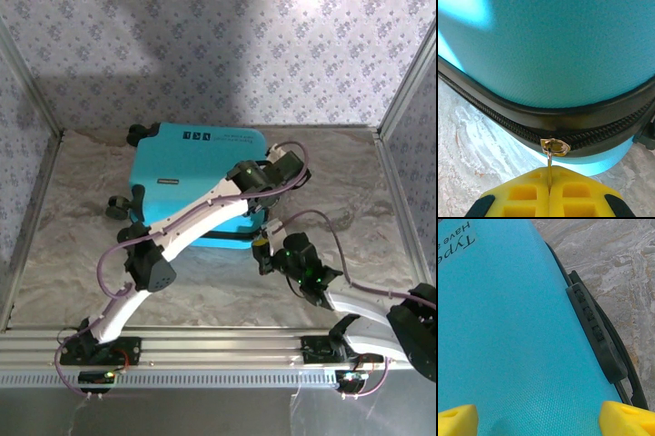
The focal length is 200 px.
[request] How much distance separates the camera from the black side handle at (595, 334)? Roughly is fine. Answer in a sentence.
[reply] Looking through the camera, the black side handle at (595, 334) is about 12 cm away.
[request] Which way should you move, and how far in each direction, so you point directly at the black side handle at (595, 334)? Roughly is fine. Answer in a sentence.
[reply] Depth aside, aligning with the black side handle at (595, 334) needs a move of 4 cm right and 2 cm up.
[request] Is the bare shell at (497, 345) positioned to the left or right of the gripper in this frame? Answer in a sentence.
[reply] To grasp the bare shell at (497, 345), the jaws have to slide left.
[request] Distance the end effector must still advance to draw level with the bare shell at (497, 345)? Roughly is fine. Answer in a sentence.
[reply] The gripper's remaining advance to be level with the bare shell at (497, 345) is 4 cm.
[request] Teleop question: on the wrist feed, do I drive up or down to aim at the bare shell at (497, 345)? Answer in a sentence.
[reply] In this camera frame, the fingers aim at the bare shell at (497, 345) once they move up.
